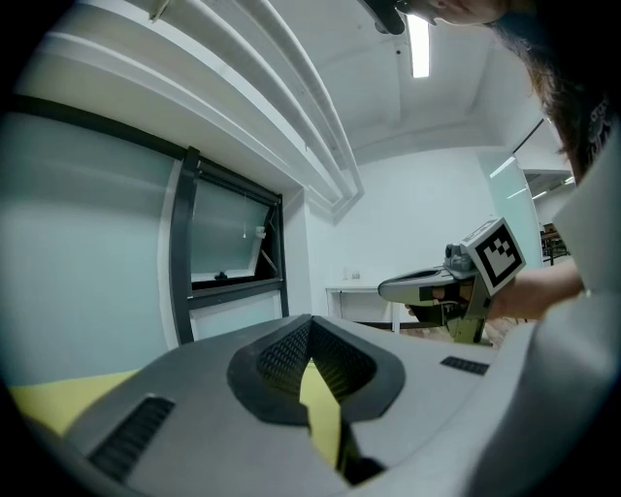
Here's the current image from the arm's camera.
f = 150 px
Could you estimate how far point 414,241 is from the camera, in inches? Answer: Looks like 65.3 inches.
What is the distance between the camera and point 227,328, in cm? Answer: I'd estimate 87.3 centimeters.
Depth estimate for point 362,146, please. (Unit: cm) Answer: Close to 206.0 centimeters.
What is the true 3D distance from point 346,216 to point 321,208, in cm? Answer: Looks like 50.2 centimeters.
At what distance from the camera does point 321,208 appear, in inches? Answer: Roughly 71.8 inches.
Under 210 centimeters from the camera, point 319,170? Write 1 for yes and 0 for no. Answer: 1
